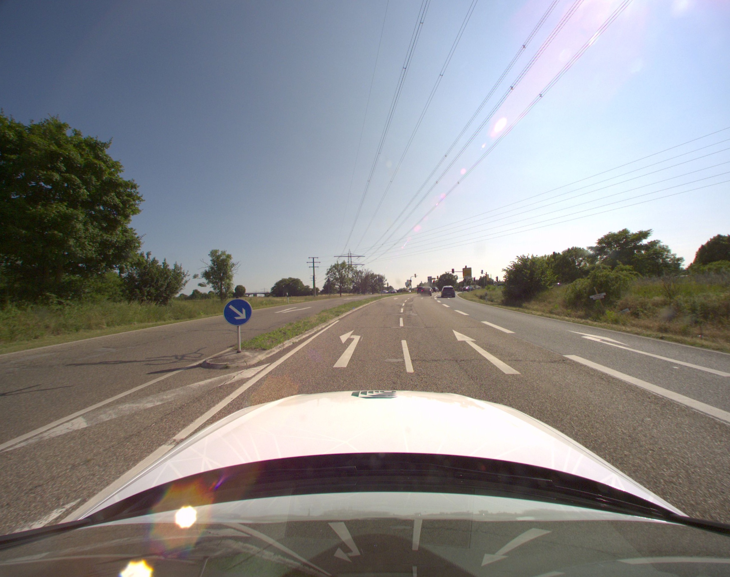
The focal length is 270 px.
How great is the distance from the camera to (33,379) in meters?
4.91

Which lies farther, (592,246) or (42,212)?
(592,246)

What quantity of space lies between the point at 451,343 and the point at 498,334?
2189mm

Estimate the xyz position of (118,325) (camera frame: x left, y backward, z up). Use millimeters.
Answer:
(11846, -12855, -1811)

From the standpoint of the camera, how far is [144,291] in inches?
655

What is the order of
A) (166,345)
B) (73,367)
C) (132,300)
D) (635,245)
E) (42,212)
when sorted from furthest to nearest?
(635,245) > (132,300) > (42,212) > (166,345) > (73,367)

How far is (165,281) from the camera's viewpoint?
17.7m

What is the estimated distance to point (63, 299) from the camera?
38.6 ft

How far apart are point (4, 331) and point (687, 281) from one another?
2978 cm

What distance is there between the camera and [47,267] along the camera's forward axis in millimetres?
11527

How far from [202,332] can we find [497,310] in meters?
15.7

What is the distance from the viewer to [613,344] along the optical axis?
696cm

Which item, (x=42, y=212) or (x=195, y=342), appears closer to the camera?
(x=195, y=342)

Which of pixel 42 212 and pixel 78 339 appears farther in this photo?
pixel 42 212

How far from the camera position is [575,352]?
6.18 m

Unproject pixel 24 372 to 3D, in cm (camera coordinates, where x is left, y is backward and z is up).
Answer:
(690, -545, -168)

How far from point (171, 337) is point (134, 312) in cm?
752

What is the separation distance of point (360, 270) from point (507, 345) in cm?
6049

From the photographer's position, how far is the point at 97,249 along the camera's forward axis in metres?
12.4

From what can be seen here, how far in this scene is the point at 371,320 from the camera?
516 inches

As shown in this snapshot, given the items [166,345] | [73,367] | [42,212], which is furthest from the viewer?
[42,212]

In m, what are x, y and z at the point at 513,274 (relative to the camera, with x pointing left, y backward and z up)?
(-12.37, -23.60, 1.06)

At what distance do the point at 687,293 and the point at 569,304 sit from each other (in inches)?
212
